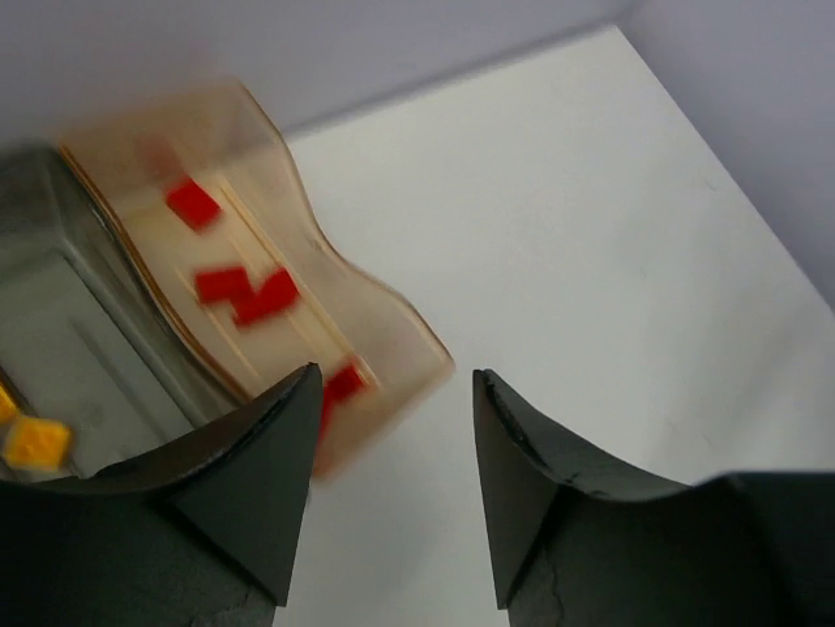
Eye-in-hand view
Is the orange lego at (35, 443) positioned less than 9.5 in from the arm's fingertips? yep
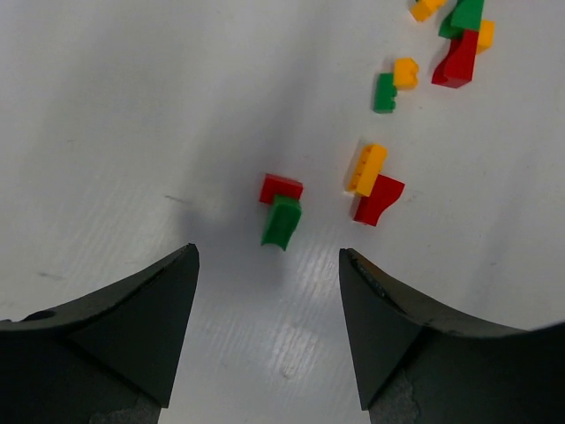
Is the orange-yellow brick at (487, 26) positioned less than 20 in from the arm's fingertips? yep
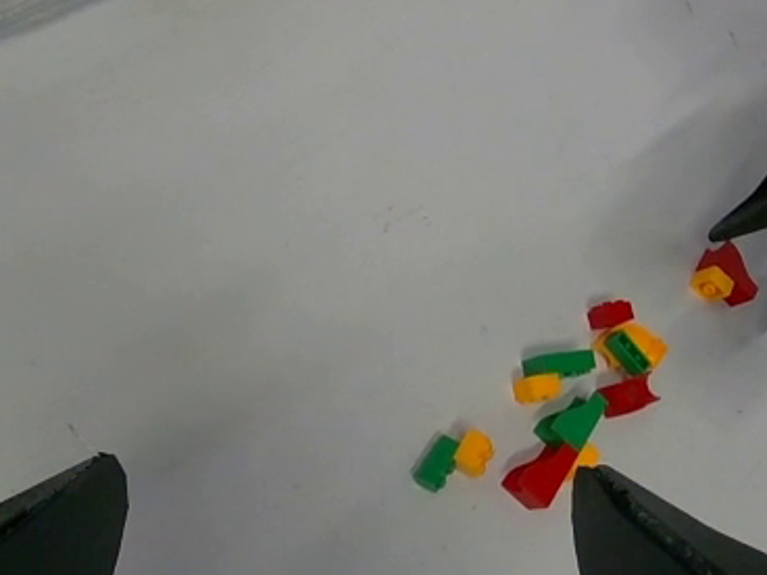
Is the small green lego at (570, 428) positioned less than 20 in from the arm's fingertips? yep
